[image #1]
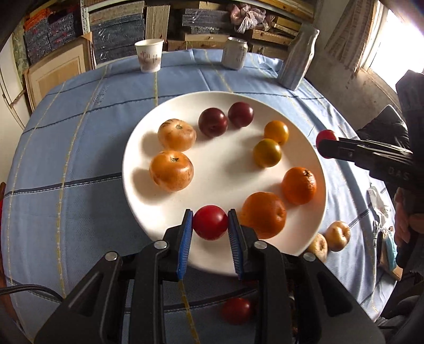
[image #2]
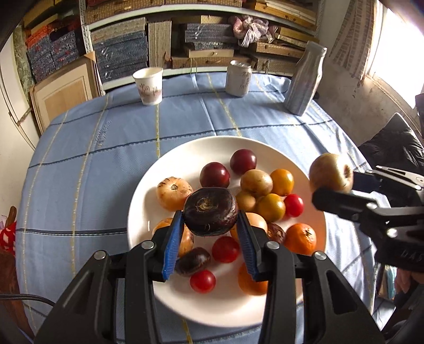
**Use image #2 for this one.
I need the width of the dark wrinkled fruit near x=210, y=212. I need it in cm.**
3.9

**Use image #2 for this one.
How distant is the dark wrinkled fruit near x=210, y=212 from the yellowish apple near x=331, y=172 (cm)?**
9.2

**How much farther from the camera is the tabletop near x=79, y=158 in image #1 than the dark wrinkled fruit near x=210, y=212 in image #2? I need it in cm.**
8.1

